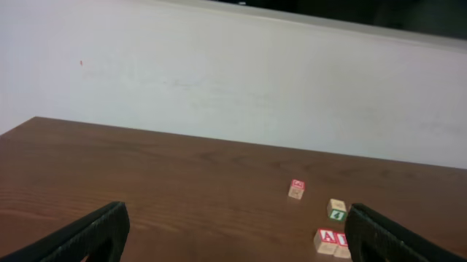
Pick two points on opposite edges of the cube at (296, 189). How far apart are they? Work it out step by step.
Real size ≈ 4.0 cm
Edges: (294, 197), (299, 180)
Apparent size = sqrt((299 - 294)^2 + (197 - 180)^2) = 18 px
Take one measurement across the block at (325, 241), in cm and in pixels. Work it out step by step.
Real size ≈ 4.0 cm
Edges: (314, 241), (336, 241)
Apparent size = 336 - 314 = 22 px
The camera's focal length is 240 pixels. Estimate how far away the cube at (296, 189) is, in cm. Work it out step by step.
Depth = focal length * real size / apparent size = 240 * 4.0 / 18 = 53.3 cm
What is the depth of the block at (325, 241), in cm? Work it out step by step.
Depth = focal length * real size / apparent size = 240 * 4.0 / 22 = 43.6 cm
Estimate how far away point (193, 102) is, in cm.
72.5
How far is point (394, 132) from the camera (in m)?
0.758
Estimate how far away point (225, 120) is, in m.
0.748
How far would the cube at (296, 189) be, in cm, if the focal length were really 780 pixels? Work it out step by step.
Depth = focal length * real size / apparent size = 780 * 4.0 / 18 = 173.3 cm
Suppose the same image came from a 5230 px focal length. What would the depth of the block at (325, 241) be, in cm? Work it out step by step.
Depth = focal length * real size / apparent size = 5230 * 4.0 / 22 = 950.9 cm
